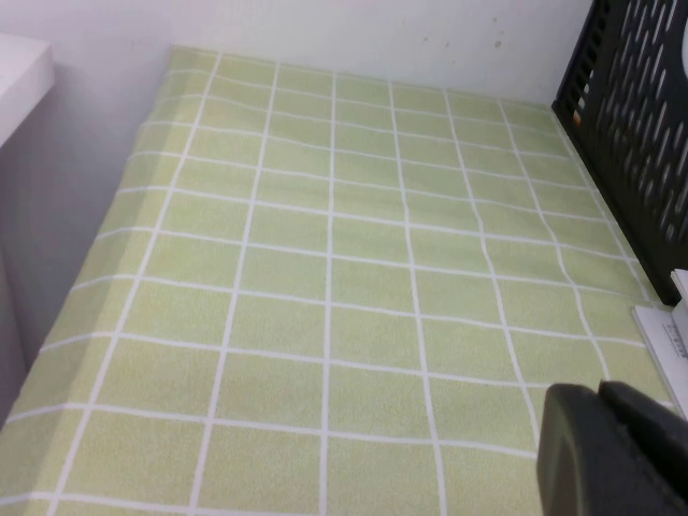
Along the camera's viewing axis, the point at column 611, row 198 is 0.49 m out.
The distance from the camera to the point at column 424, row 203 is 0.45 m.
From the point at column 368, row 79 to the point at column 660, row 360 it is 0.36 m.
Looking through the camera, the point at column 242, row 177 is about 0.43 m away.
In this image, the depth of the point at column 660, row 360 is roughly 0.36 m.
